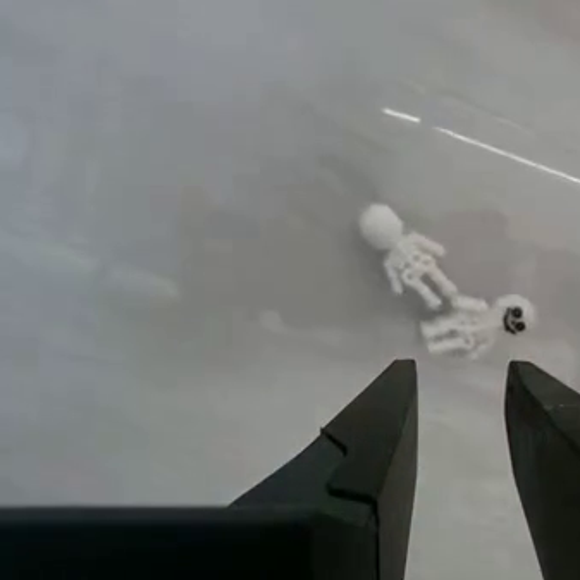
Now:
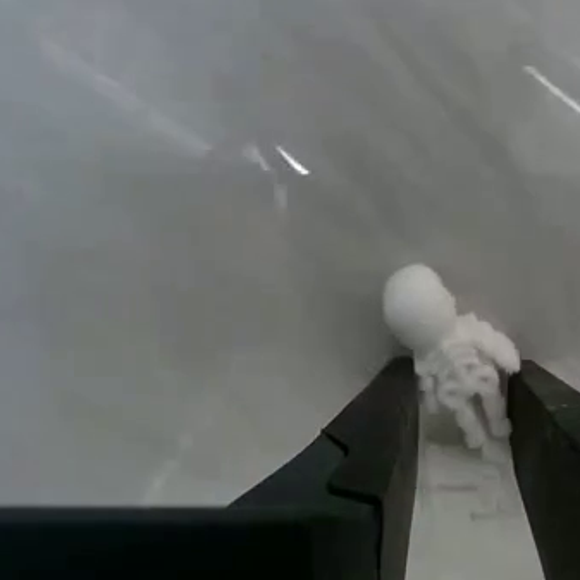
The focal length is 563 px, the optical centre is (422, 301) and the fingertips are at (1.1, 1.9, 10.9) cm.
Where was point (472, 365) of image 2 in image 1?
[417, 255]
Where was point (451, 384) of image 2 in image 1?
[408, 270]
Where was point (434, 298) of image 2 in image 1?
[392, 221]
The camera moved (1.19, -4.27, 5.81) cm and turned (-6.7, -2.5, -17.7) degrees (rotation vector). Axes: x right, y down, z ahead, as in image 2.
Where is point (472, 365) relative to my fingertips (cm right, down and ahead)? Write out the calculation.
Same point in image 1: (417, 255)
Lens distortion: small
Corrected for the turn = (417, 255) rotated by (6.7, 2.5, 17.7) degrees = (466, 193)
Disparity in y = 193 - 365 = -172 px
Pixels from centre = 193 - 301 = -108 px
Depth = (focal length * move down - pixels from centre * move ahead) / disparity = (563 * (-4.27) - (-108) * 5.81) / (-172) = (-2404.01 - (-627.48)) / (-172) = -1776.53 / (-172) = 10.3 cm
Right of the camera = (x - centre x) * depth / focal length = (472 - 422) * 10.3 / 563 = 0.9 cm
Down from the camera = (y - centre y) * depth / focal length = (365 - 301) * 10.3 / 563 = 1.2 cm
Offset = (right, down, depth) - fingertips = (0.9, 1.2, 10.3) - (1.1, 1.9, 10.9) = (-0.2, -0.7, -0.6) cm
Would closing now pinch that exact spot? yes
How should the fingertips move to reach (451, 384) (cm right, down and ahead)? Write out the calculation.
Same point in image 1: (408, 270)
Lens distortion: small
Corrected for the turn = (408, 270) rotated by (6.7, 2.5, 17.7) degrees = (453, 205)
Disparity in y = 205 - 384 = -179 px
Pixels from centre = 205 - 301 = -96 px
Depth = (focal length * move down - pixels from centre * move ahead) / disparity = (563 * (-4.27) - (-96) * 5.81) / (-179) = (-2404.01 - (-557.76)) / (-179) = -1846.25 / (-179) = 10.3 cm
Right of the camera = (x - centre x) * depth / focal length = (451 - 422) * 10.3 / 563 = 0.5 cm
Down from the camera = (y - centre y) * depth / focal length = (384 - 301) * 10.3 / 563 = 1.5 cm
Offset = (right, down, depth) - fingertips = (0.5, 1.5, 10.3) - (1.1, 1.9, 10.9) = (-0.6, -0.4, -0.6) cm
Would closing now pinch that exact spot? yes
